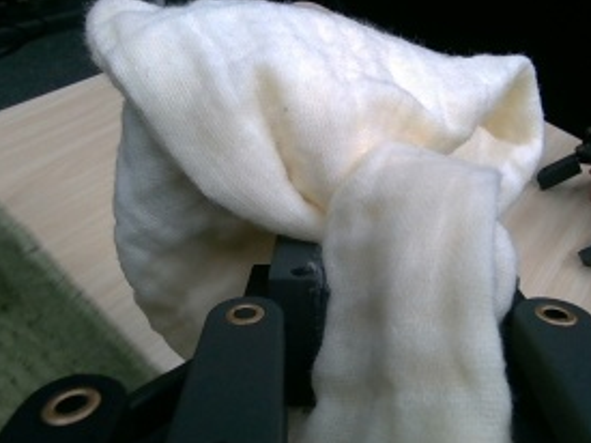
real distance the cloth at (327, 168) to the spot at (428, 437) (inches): 1.8
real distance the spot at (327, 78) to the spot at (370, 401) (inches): 2.2
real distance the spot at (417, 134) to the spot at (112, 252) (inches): 12.2
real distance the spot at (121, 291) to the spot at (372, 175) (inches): 11.5
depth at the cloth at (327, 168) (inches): 3.4
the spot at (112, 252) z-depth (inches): 13.9
